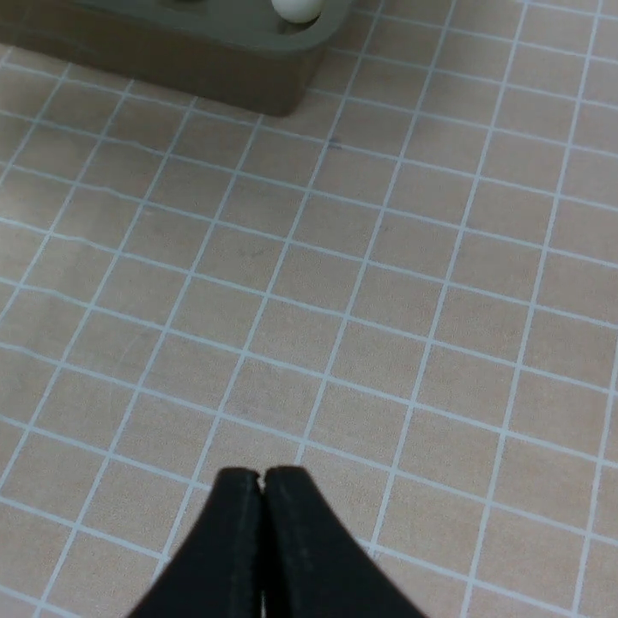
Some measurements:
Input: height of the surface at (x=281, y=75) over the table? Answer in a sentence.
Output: Its height is 5.4 centimetres.
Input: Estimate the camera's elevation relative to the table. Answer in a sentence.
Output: The camera is at 39.4 centimetres.
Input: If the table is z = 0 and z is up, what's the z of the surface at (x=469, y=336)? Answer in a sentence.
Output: Its height is 0.0 centimetres.
